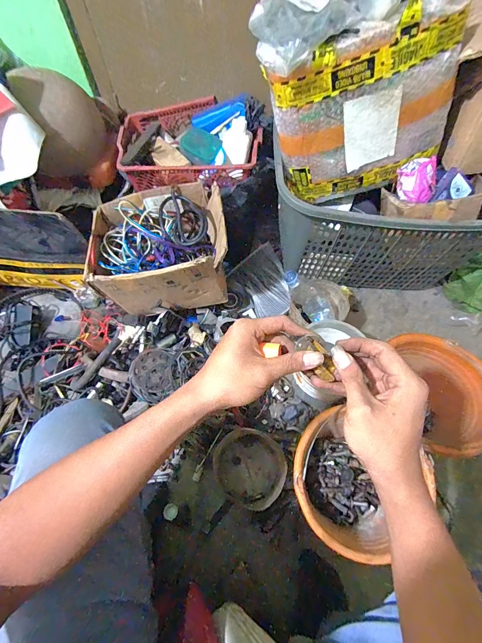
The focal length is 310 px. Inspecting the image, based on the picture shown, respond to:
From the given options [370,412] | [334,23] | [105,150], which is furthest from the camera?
[105,150]

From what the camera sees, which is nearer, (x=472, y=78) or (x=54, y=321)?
(x=472, y=78)

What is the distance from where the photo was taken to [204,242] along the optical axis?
0.703m

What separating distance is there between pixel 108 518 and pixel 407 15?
2.451 feet

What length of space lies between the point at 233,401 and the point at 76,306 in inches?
30.17

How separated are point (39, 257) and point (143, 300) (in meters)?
0.293

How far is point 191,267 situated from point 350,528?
0.611m

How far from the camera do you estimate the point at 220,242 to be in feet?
2.224

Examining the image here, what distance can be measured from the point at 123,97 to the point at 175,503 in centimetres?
103.1

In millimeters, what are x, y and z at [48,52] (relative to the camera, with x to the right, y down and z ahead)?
(-464, -646, 738)

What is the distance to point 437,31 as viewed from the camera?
18.56 inches

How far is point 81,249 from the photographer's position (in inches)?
29.44

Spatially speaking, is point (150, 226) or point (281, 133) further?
point (150, 226)

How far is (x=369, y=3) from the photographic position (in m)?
0.464

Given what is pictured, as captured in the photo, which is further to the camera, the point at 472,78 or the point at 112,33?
the point at 112,33

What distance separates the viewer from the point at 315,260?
31.33 inches

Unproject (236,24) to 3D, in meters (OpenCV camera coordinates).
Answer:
(-0.011, -0.670, 0.693)

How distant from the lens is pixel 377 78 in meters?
0.514

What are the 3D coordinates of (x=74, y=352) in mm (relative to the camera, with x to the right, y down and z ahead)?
(-418, 79, 770)

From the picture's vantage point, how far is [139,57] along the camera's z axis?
756 millimetres

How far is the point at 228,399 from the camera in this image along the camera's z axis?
30.0cm

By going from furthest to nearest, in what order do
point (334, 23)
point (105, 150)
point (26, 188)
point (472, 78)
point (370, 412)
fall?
point (105, 150) → point (26, 188) → point (472, 78) → point (334, 23) → point (370, 412)

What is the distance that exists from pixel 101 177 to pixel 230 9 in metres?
0.474
